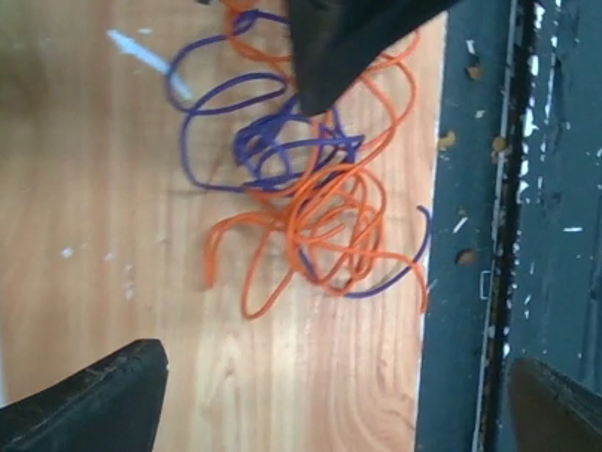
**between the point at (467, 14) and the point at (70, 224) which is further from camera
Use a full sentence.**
Between the point at (70, 224) and the point at (467, 14), the one that lies farther from the camera is the point at (467, 14).

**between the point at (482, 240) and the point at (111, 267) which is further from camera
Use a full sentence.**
Between the point at (111, 267) and the point at (482, 240), the one that lies farther from the camera is the point at (482, 240).

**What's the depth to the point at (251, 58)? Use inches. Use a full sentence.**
Along the camera's viewing axis, the point at (251, 58) is 9.5 inches out.

